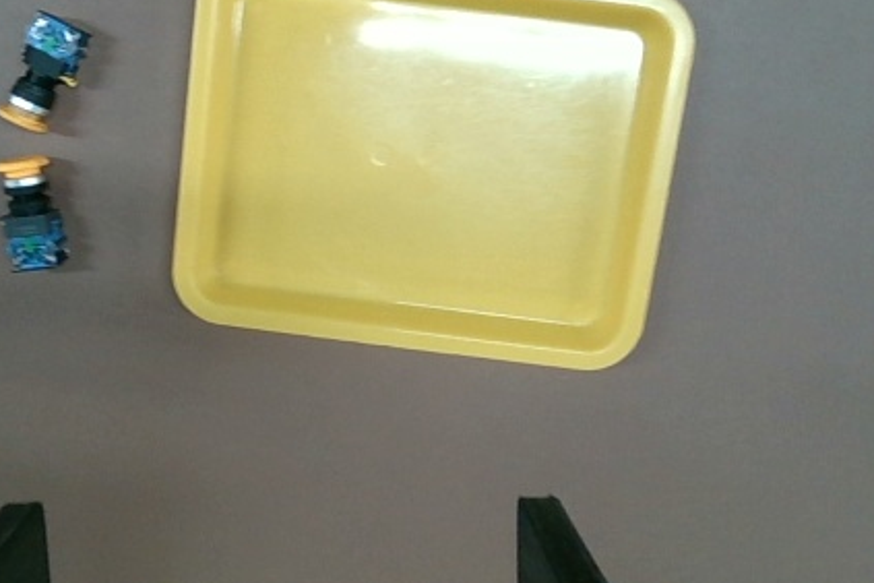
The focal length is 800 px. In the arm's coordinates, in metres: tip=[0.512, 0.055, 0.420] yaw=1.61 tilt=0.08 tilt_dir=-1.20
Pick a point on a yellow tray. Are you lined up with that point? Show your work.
Yellow tray: at (428, 145)
Where the gripper would land: (356, 220)
Offset right in the image ~ 0.051 m
Offset up in the image ~ 0.054 m
Image right, in the arm's axes = (cos(yaw), sin(yaw)) = (cos(1.61), sin(1.61)) = (-0.039, 0.999)
Image up, in the arm's axes = (-sin(yaw), cos(yaw)) = (-0.999, -0.039)
Move = offset right * image right + offset up * image up = 0.051 * (-0.039, 0.999) + 0.054 * (-0.999, -0.039) = (-0.056, 0.049) m
New position = tip + move = (0.512, 0.055) + (-0.056, 0.049) = (0.456, 0.104) m
Distance to move = sqrt((-0.056)**2 + 0.049**2) = 0.074 m
Lined up (within 0.02 m)? 0.074 >= 0.02, so no
